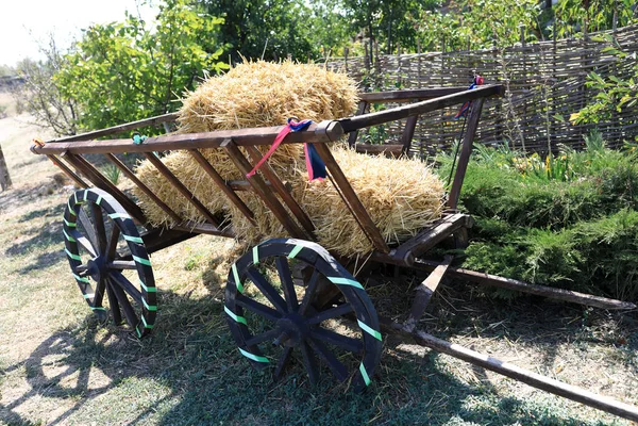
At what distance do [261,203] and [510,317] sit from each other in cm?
160

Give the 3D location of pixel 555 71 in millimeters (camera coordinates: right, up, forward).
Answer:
(2338, 1392, 5027)

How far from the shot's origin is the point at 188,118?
10.0 feet

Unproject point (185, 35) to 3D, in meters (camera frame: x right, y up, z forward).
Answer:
(-1.59, 2.11, 6.06)

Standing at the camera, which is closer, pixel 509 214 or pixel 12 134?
pixel 509 214

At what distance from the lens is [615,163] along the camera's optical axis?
10.3 feet

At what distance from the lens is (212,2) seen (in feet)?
25.5

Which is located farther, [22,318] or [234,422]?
[22,318]

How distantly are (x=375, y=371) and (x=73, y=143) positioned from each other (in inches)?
94.9

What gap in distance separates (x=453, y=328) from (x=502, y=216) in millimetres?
787

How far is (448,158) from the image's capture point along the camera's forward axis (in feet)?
13.1

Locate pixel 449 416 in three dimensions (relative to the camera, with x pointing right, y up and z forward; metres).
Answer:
(0.59, -0.92, 2.29)

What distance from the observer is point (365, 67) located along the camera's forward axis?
6719mm

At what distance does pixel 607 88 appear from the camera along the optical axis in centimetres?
475

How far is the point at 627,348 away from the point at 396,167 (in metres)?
1.48

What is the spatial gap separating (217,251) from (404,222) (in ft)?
8.82

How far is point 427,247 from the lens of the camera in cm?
262

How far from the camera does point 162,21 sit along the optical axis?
600 cm

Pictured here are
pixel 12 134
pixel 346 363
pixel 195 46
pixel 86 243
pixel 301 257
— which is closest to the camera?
pixel 301 257

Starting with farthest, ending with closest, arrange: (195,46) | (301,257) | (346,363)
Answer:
(195,46) → (346,363) → (301,257)

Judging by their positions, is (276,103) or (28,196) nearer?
(276,103)

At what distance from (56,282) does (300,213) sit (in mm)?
3288

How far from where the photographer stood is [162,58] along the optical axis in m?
6.17
